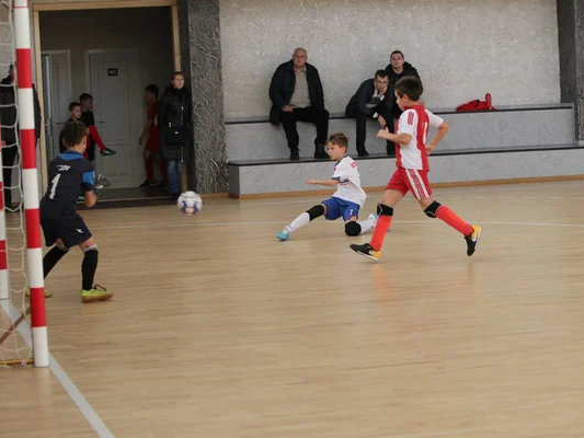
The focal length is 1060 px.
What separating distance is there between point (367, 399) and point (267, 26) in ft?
39.1

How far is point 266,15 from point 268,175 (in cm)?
260

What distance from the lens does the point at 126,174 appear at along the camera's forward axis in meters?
18.6

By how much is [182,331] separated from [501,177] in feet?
33.1

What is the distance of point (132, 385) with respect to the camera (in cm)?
453

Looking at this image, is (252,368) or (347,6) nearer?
(252,368)

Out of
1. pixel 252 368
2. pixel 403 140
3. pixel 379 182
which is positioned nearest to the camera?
pixel 252 368

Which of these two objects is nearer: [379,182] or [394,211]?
[394,211]

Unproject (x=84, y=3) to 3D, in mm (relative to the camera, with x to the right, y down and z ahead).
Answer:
(-2920, -3036, 14953)

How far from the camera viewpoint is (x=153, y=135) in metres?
17.6

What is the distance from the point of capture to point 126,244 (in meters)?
9.82

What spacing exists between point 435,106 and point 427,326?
36.3ft

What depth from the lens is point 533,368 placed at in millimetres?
4569

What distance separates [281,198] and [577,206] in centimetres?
421

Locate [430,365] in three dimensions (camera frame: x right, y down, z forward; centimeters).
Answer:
(61, 64, 470)

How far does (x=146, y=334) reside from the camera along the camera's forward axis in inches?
223

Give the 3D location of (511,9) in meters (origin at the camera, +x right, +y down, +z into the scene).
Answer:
(3.35, -3.21, 16.31)

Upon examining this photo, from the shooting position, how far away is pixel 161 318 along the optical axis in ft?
20.1

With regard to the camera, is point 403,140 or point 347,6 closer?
point 403,140

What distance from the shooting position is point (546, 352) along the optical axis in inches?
192

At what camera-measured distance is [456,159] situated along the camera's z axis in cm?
1500

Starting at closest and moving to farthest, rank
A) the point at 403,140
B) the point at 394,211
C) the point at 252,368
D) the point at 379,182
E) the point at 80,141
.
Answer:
1. the point at 252,368
2. the point at 80,141
3. the point at 403,140
4. the point at 394,211
5. the point at 379,182

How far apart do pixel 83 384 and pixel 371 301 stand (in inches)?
88.4
